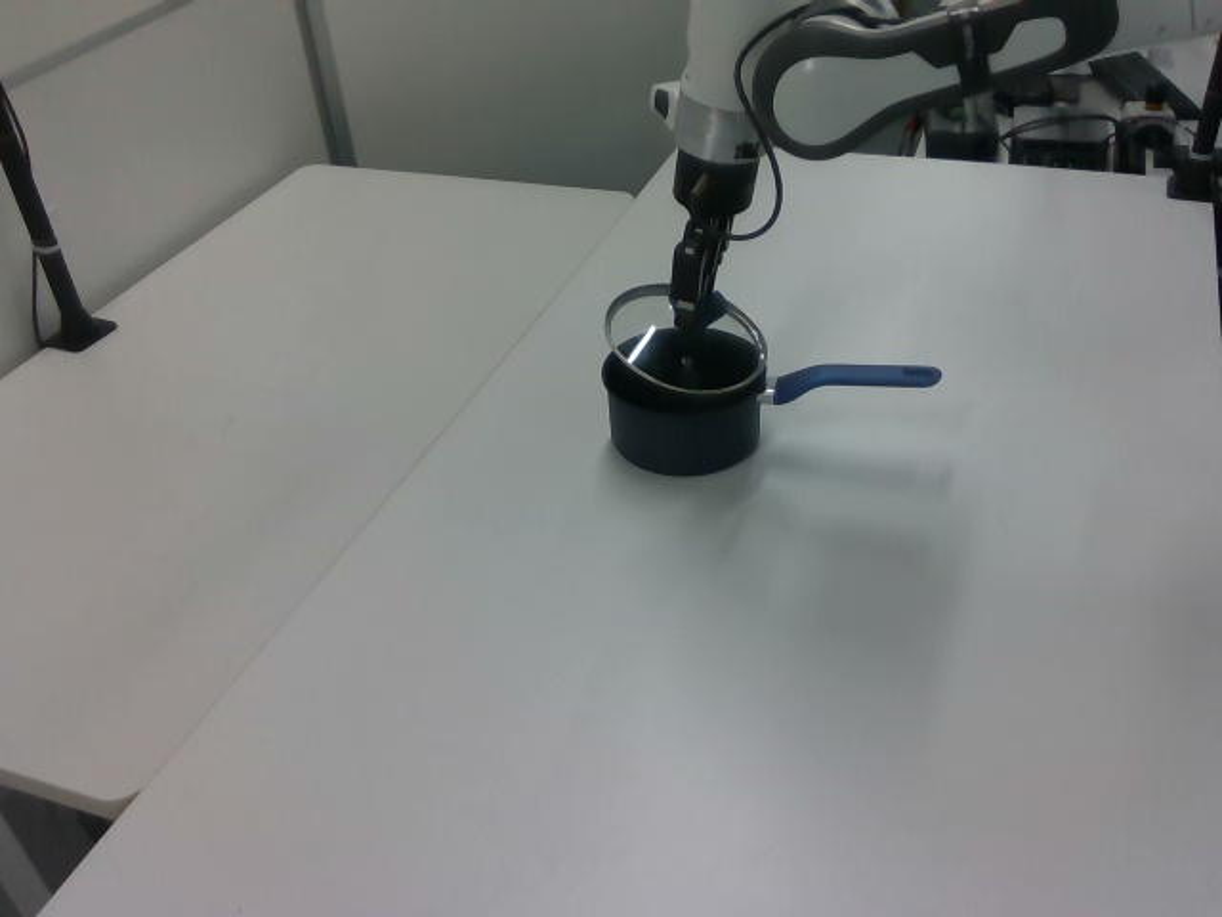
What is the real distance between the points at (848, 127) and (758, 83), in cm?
7.9
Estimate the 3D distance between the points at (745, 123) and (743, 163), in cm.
5.7
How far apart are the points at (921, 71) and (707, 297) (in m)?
0.375
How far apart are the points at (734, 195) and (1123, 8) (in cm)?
34.5
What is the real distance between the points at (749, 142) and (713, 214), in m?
0.075
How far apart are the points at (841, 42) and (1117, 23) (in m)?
0.191
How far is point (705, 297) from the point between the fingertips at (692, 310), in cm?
2.9
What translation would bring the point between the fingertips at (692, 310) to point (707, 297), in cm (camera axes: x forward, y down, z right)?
1.8, -1.6, 1.7
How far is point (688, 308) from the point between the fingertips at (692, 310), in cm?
4.9
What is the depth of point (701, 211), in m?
1.049
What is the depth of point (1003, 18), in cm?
81.9
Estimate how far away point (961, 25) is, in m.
0.826
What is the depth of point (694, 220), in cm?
105.8
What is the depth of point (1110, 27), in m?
0.815
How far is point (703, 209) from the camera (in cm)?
104.8
